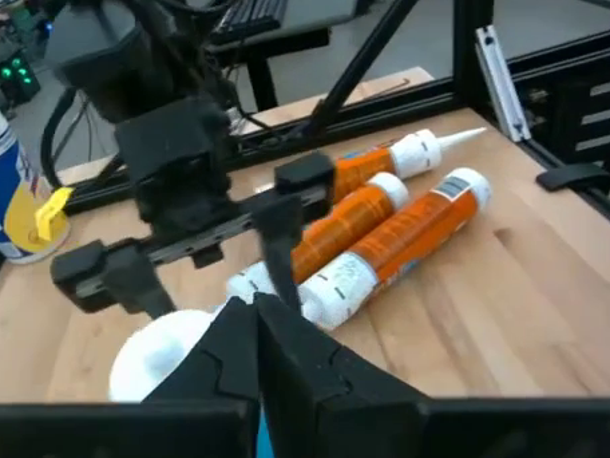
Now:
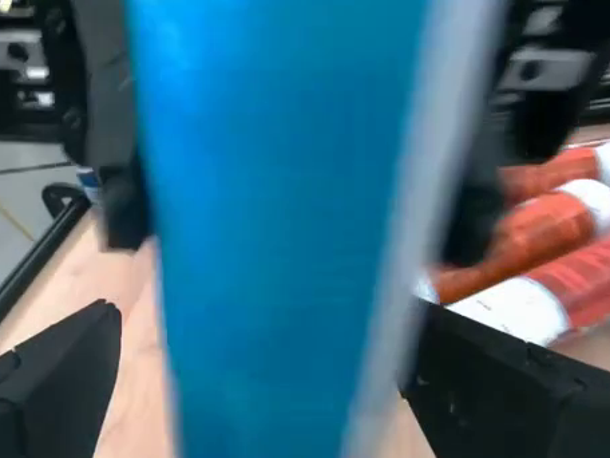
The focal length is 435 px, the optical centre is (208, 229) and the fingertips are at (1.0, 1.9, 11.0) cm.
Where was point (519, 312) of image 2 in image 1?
[345, 277]
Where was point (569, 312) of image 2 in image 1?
[376, 270]
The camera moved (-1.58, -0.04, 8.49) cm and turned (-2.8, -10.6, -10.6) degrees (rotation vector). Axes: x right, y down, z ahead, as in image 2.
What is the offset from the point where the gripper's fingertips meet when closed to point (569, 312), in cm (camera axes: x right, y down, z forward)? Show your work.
Match in image 1: (376, 270)
Lens distortion: small
Without the rotation = (376, 270) rotated by (2.8, 10.6, 10.6) degrees = (465, 292)
Shift in x = 465 − 569 = -104 px
Pixels from centre = 465 − 208 = 257 px
Depth = (focal length × move right − pixels from centre × move ahead) / shift = (435 × (-1.58) − 257 × 8.49) / (-104) = (-687.3 − 2181.93) / (-104) = -2869.23 / (-104) = 27.6 cm
Right of the camera ≈ 23.2 cm
Down from the camera ≈ 5.4 cm
From the fingertips = (right, down, depth) − fingertips = (23.2, 5.4, 27.6) − (1.0, 1.9, 11.0) = (22.2, 3.5, 16.6) cm
Would the fingertips close on that exact spot? no
